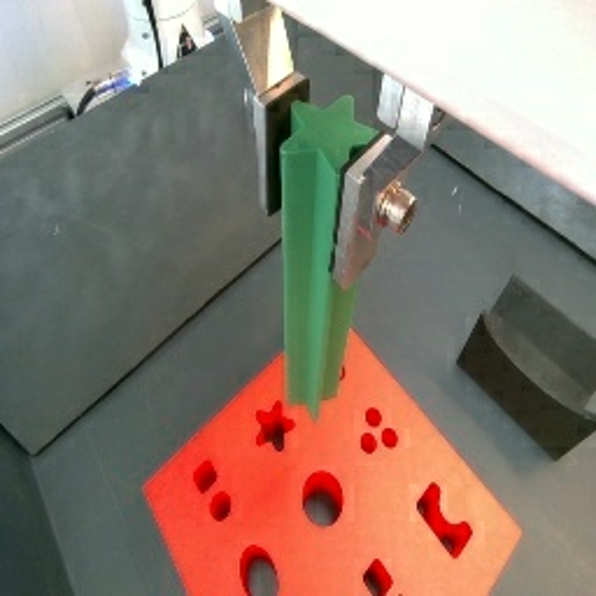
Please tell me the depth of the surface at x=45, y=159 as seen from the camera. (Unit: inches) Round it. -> About 15 inches.
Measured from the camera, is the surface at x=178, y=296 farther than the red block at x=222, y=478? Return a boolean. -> True
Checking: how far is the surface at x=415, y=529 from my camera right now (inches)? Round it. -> About 12 inches.
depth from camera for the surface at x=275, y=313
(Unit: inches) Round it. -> About 18 inches.
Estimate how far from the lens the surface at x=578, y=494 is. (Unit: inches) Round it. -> About 14 inches.
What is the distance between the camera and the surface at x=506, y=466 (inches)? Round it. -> About 15 inches.
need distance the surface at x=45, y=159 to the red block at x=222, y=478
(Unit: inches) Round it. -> About 12 inches.
